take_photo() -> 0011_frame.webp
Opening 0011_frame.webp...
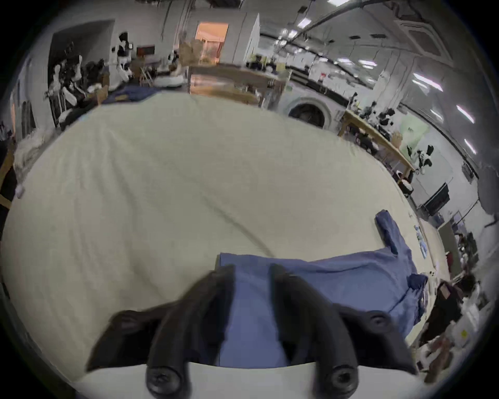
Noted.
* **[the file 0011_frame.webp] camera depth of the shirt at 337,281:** 16.3 cm.
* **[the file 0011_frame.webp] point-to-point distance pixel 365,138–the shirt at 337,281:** 453.3 cm.
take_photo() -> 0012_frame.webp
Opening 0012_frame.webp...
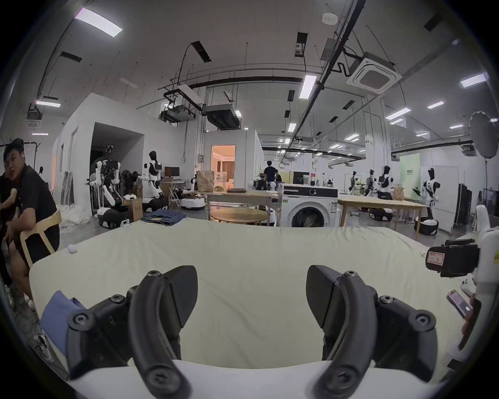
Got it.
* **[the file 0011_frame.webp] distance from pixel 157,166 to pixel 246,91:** 171.9 cm.
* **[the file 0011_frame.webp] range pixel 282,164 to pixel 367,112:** 564.1 cm.
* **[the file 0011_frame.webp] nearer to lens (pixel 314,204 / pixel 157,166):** Pixel 157,166.
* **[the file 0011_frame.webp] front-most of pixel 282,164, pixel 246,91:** Pixel 282,164.
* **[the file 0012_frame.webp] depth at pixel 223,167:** 686.8 cm.
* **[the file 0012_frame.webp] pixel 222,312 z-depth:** 28.2 cm.
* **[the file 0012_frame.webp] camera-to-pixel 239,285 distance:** 39.4 cm.
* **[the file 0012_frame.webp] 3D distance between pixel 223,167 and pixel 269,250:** 661.5 cm.
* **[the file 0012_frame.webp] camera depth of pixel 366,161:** 510.2 cm.
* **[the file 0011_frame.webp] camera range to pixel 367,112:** 334.4 cm.
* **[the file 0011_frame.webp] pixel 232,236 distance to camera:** 20.9 cm.
